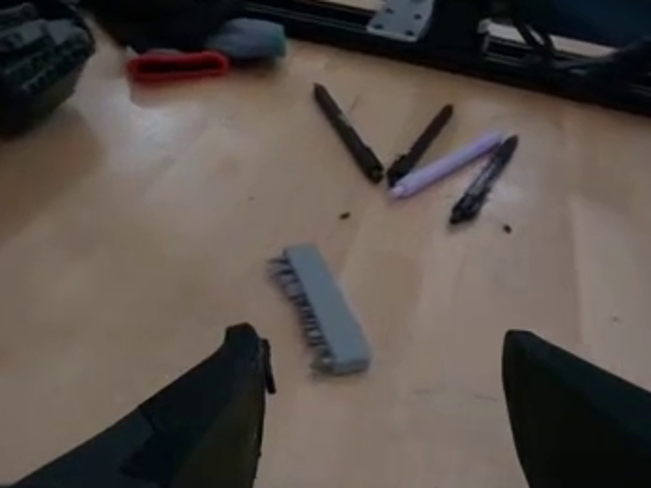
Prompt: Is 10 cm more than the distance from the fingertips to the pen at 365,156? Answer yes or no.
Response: no

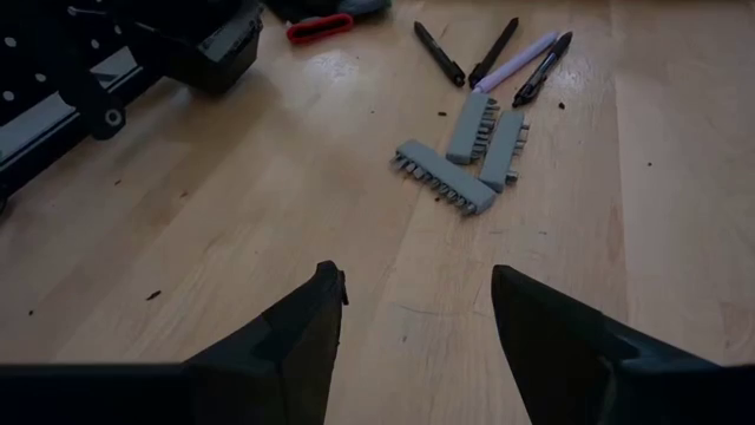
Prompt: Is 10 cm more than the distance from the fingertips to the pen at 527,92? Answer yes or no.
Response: no

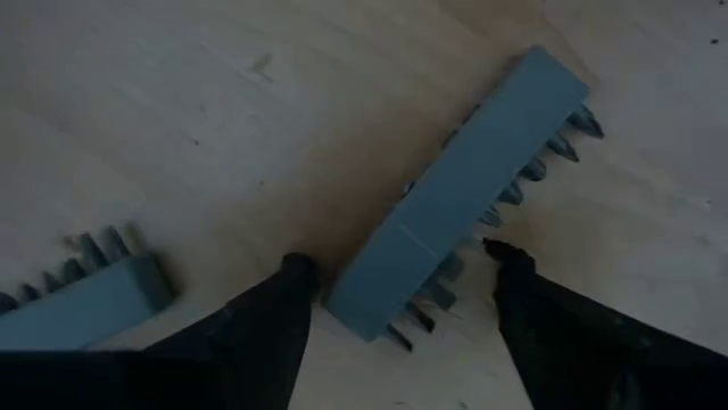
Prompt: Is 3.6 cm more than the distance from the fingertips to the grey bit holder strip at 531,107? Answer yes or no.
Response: no

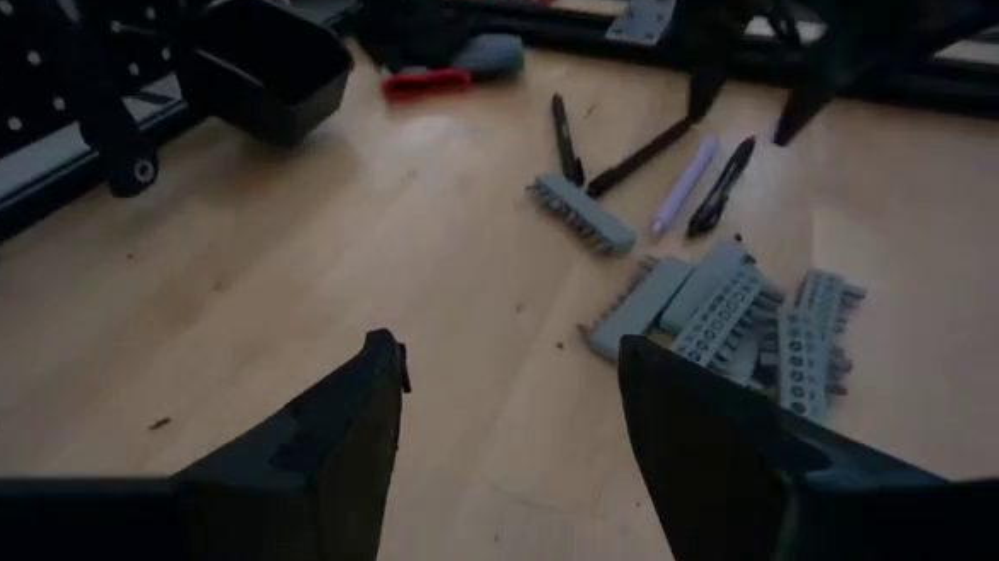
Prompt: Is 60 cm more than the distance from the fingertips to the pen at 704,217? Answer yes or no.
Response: yes

